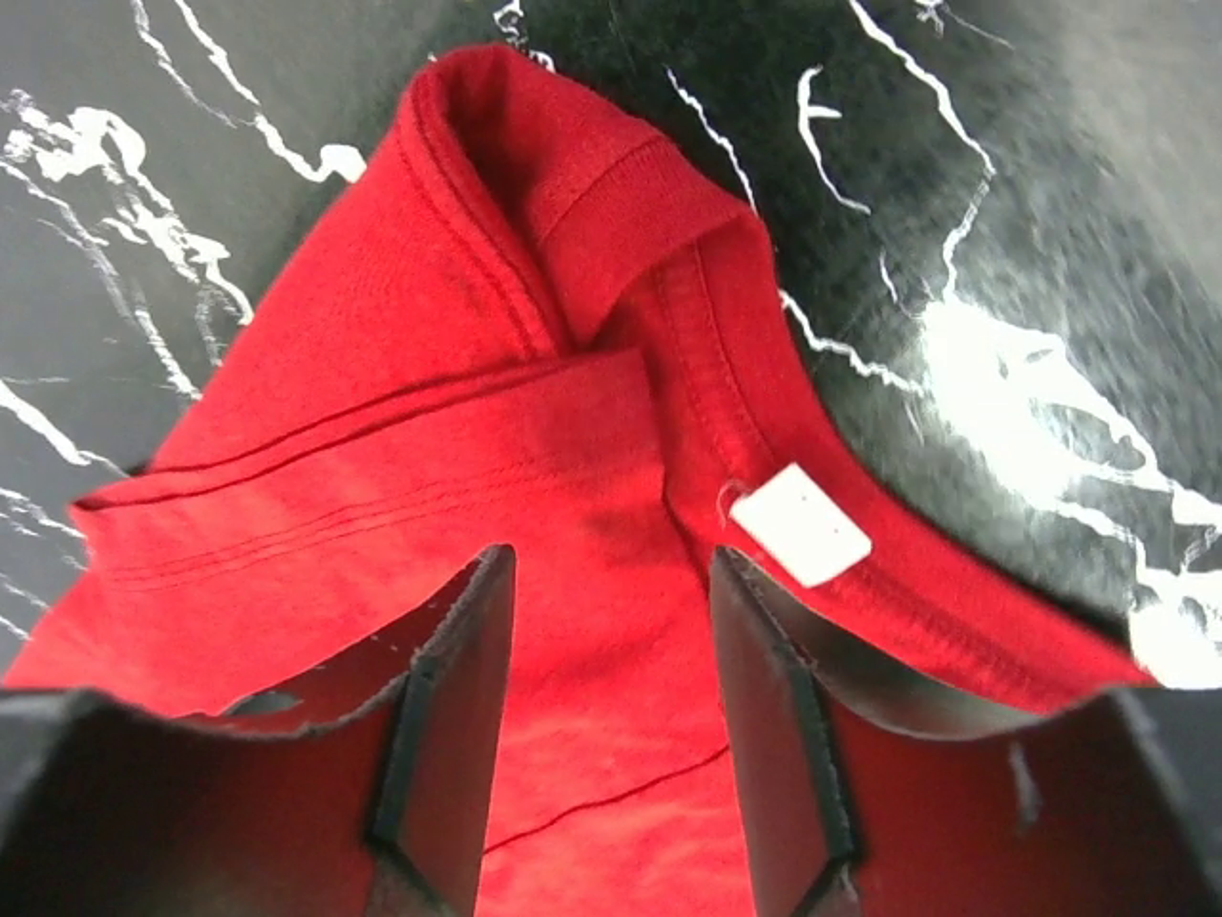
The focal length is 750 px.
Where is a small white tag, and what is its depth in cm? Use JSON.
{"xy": [800, 526], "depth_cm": 16.7}
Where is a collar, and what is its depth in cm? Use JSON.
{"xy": [575, 172], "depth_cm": 14.1}
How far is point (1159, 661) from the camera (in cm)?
17.3
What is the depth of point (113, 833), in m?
0.039
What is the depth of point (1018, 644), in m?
0.176
